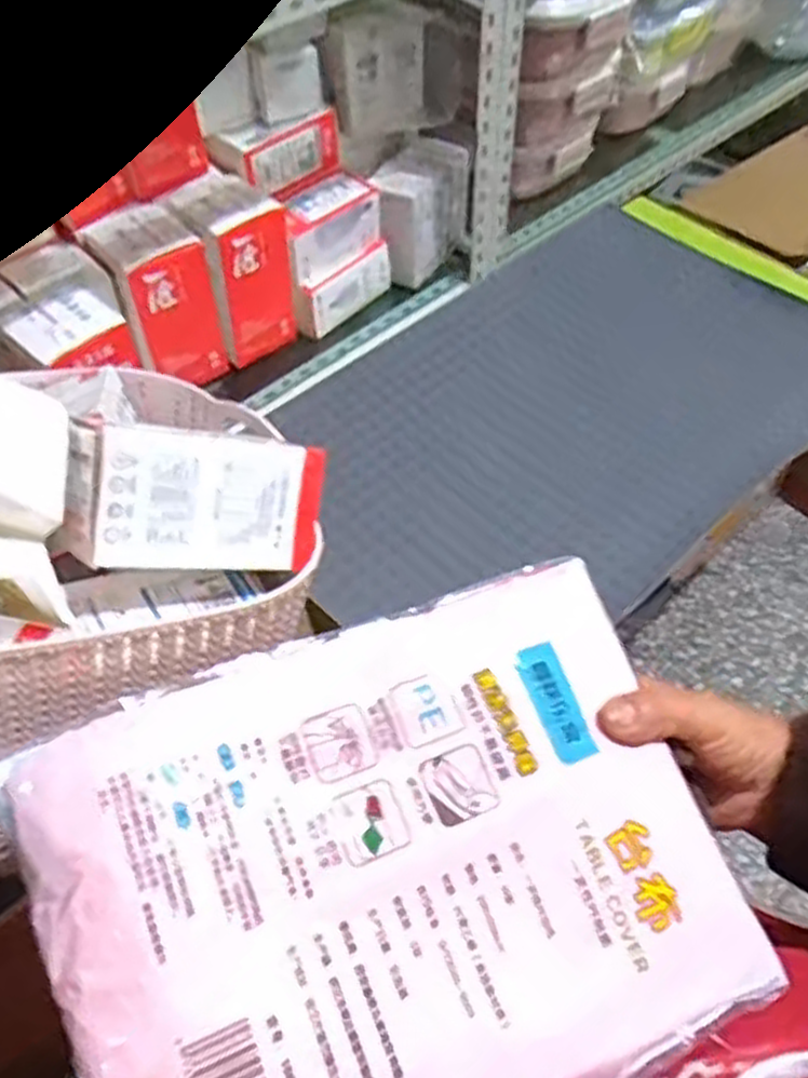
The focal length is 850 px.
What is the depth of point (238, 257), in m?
0.832
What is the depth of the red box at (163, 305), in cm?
84.1
